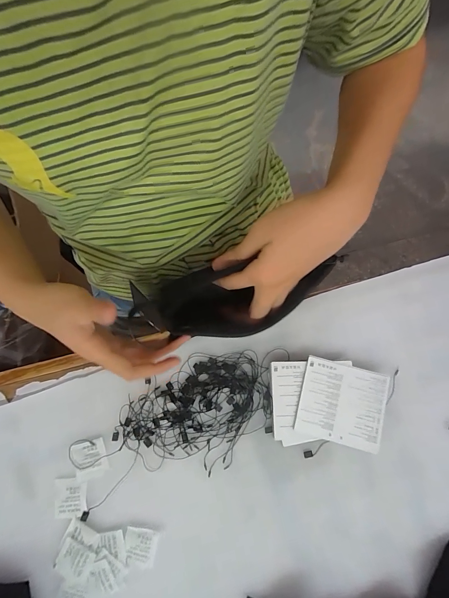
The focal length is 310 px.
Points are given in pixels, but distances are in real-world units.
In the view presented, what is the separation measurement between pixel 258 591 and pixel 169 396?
0.775 ft

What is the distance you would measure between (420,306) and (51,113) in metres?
0.45

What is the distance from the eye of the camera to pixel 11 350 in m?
0.59

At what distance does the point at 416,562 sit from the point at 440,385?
0.20m

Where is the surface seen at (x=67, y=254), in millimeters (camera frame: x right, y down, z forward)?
(-238, -68, 463)

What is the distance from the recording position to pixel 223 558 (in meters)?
0.35

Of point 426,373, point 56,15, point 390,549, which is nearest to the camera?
point 56,15

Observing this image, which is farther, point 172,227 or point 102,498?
point 102,498

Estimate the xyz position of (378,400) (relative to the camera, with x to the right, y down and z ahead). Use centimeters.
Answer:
(18.6, 12.2, 36.9)

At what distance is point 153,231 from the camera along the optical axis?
0.32 metres

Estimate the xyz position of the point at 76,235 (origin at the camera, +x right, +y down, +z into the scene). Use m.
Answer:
(-0.164, -0.070, 0.339)

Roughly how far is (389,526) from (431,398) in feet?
0.52

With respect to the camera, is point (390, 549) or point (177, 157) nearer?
point (177, 157)

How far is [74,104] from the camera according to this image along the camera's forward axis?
0.660 feet

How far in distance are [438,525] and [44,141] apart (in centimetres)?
54.7

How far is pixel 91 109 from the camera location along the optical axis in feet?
0.67

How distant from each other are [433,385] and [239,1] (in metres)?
0.44

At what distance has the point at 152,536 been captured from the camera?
35.6cm

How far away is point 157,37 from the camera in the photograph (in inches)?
7.14

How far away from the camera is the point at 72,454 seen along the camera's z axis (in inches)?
14.57

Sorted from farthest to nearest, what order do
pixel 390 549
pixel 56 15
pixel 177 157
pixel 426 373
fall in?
pixel 426 373 → pixel 390 549 → pixel 177 157 → pixel 56 15

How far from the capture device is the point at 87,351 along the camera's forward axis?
0.27 m

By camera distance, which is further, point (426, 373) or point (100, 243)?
point (426, 373)
